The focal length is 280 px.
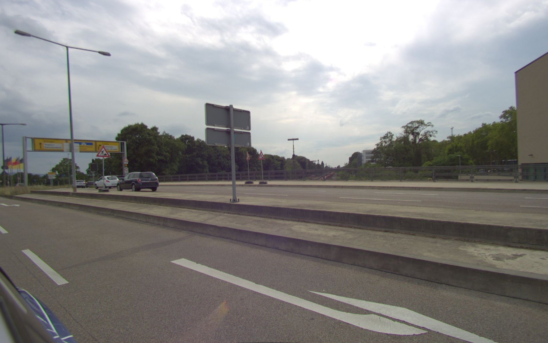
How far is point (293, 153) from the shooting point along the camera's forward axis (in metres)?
41.6

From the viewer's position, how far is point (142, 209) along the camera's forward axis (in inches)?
409

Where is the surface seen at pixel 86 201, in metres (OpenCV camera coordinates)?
(-9.79, 1.62, 15.17)

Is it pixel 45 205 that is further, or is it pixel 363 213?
pixel 45 205

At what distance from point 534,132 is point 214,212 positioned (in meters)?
44.3

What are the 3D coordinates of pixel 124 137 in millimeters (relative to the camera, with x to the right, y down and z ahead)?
(-28543, -6297, 55934)

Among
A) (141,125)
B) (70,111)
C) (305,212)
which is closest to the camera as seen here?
(305,212)

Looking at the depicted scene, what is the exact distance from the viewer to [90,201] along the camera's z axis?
609 inches

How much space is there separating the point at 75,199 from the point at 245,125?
14.5 m

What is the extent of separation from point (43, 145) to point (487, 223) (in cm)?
4766

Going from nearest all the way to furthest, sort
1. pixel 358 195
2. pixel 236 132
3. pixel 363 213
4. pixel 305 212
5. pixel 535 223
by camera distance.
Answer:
1. pixel 535 223
2. pixel 363 213
3. pixel 305 212
4. pixel 236 132
5. pixel 358 195

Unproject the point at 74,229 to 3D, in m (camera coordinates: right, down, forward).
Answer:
(-5.67, 1.68, 8.27)

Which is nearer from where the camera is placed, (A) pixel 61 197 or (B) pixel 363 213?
(B) pixel 363 213

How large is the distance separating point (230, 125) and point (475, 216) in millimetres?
6560

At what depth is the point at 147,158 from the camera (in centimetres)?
5742

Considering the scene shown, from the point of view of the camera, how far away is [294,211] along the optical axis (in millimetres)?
7048

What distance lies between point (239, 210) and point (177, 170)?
7040cm

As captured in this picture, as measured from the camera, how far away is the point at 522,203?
9083mm

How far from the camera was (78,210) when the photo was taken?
1385cm

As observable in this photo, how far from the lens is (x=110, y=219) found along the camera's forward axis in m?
10.1

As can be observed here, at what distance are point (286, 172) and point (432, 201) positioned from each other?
61.9 feet

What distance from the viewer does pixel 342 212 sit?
20.2 feet

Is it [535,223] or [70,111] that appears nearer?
[535,223]
